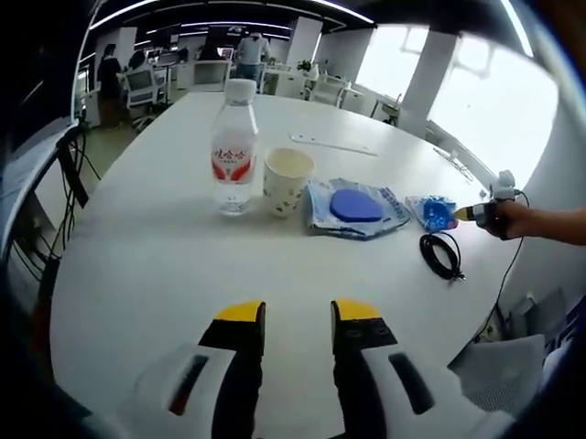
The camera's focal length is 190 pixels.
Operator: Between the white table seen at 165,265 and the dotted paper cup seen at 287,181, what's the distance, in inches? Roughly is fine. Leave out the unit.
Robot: 7
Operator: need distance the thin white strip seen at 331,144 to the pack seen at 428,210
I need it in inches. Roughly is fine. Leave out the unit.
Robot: 13
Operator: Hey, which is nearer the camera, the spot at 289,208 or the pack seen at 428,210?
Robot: spot at 289,208
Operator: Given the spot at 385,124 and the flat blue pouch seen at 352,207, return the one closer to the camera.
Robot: flat blue pouch seen at 352,207
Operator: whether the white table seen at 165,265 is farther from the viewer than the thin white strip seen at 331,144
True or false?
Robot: false
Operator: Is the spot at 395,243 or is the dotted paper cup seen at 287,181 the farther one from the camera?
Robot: spot at 395,243
